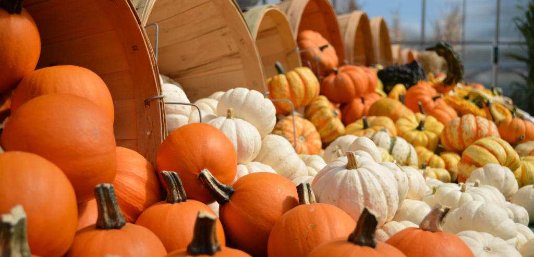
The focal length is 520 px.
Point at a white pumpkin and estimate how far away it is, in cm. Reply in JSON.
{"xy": [357, 187], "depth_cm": 60.7}
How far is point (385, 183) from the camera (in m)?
0.62
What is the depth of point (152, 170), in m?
0.59
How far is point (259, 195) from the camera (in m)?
0.55
